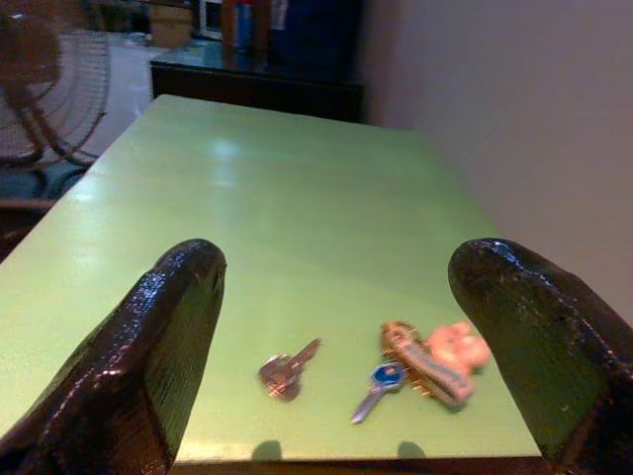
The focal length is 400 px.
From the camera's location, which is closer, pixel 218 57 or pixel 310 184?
pixel 310 184

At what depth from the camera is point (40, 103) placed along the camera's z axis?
726 mm

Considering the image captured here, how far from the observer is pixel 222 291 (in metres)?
0.102

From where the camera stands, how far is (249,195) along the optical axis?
408 millimetres

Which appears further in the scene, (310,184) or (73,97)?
(73,97)

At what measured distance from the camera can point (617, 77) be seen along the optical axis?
29.2cm

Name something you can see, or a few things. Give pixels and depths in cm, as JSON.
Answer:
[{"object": "single key", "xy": [286, 370], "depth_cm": 22.7}, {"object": "orange fob", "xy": [429, 360], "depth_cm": 23.4}]

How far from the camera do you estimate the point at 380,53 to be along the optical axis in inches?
34.65

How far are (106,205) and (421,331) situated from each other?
0.284m

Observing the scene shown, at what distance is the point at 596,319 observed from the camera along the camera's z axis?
0.210 ft

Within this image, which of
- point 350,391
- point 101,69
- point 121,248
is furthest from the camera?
point 101,69

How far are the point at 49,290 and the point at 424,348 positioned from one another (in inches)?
9.46

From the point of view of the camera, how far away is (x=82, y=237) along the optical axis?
0.300m

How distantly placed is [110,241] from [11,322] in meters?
0.092

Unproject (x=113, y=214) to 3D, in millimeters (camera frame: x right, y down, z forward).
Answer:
(-173, -16, 335)

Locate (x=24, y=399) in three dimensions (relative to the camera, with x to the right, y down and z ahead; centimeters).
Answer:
(-14.0, 8.0, 18.7)

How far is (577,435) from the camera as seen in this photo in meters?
0.065

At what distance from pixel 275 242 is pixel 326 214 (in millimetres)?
82
